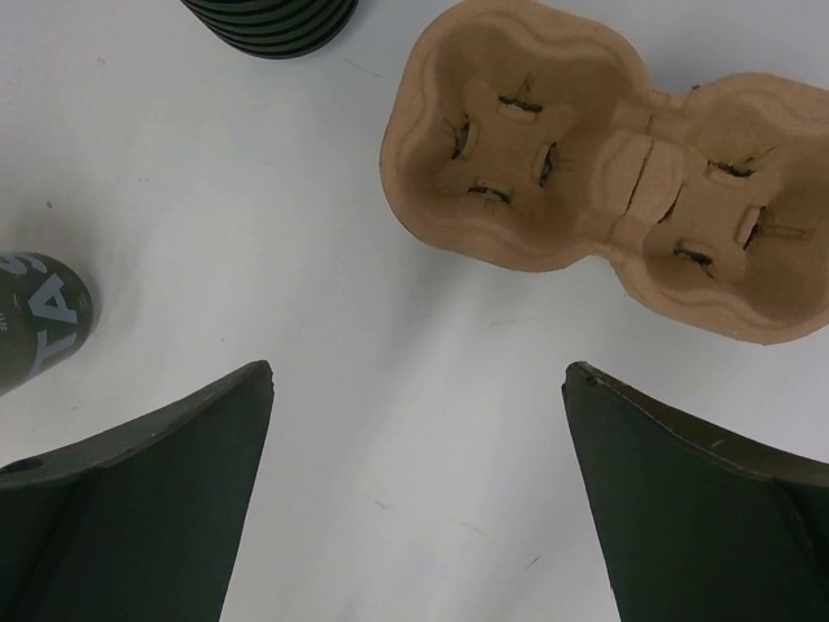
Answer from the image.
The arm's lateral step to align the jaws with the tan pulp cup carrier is 0.059 m right.
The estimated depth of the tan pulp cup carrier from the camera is 0.249 m.
